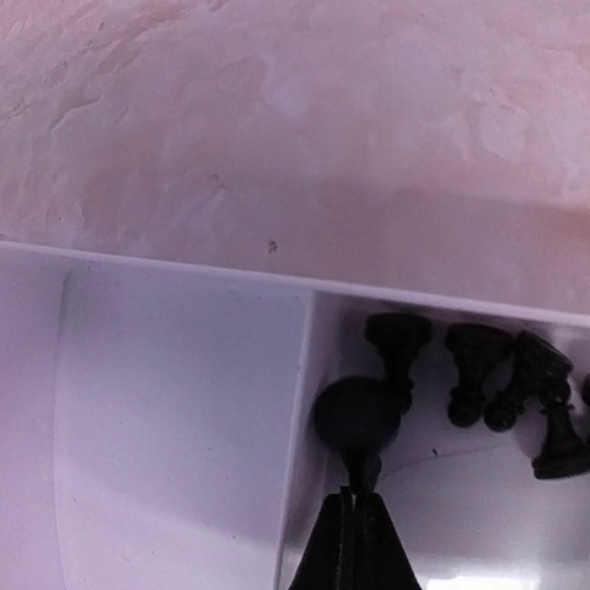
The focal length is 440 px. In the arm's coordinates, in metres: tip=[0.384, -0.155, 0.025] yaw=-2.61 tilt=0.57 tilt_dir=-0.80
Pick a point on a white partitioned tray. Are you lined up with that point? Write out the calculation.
White partitioned tray: at (175, 407)
Spot straight below the gripper: (352, 510)
Gap right in the image: about -0.055 m
Gap up in the image: about 0.022 m
Image right, in the arm's axes = (cos(yaw), sin(yaw)) = (cos(-2.61), sin(-2.61)) = (-0.862, -0.507)
Image up, in the arm's axes = (-sin(yaw), cos(yaw)) = (0.507, -0.862)
Move = gap right * image right + gap up * image up = -0.055 * (-0.862, -0.507) + 0.022 * (0.507, -0.862) = (0.059, 0.009) m
Target = tip + move = (0.384, -0.155) + (0.059, 0.009) = (0.443, -0.146) m
Length of the move = sqrt(0.059^2 + 0.009^2) = 0.060 m
Lined up (within 0.02 m)? 0.060 >= 0.02, so no
